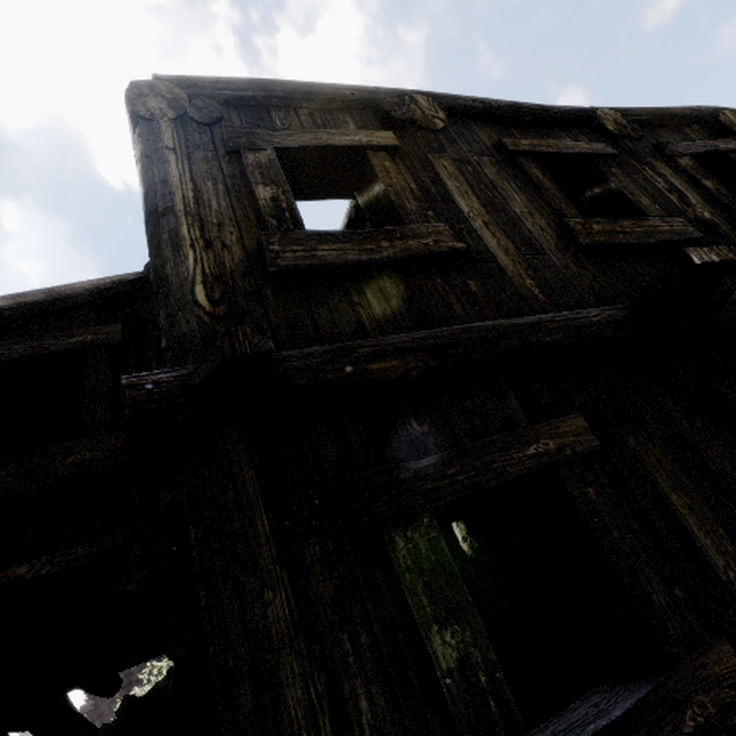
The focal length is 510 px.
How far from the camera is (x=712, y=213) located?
4.68 metres

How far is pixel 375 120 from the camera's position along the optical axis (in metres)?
4.28

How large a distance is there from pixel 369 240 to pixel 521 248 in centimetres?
118

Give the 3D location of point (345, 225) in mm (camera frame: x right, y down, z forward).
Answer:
(-230, -1517, 5447)

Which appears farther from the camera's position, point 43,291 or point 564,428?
point 43,291

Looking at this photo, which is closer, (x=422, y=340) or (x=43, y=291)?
(x=422, y=340)

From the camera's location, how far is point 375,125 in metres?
4.24

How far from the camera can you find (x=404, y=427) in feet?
8.05

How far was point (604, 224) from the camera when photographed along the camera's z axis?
3.94 m

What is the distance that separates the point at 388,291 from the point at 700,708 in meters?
2.38

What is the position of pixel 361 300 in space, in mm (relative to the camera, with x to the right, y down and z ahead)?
(-32, -387, 2935)

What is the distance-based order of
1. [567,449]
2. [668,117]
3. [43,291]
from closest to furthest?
[567,449] < [43,291] < [668,117]

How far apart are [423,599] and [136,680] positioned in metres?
29.7

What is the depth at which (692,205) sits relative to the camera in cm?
458

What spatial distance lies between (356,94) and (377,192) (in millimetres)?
1182

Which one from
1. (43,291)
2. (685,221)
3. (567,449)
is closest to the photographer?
(567,449)

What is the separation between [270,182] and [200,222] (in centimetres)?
62

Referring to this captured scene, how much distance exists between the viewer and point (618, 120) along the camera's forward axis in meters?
5.29

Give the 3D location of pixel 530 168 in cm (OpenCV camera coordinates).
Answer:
(142, -174, 435)

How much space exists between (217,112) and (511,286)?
2461 mm

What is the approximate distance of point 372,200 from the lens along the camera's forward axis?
3.87 meters

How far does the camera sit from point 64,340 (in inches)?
193

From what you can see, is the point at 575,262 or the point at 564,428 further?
the point at 575,262
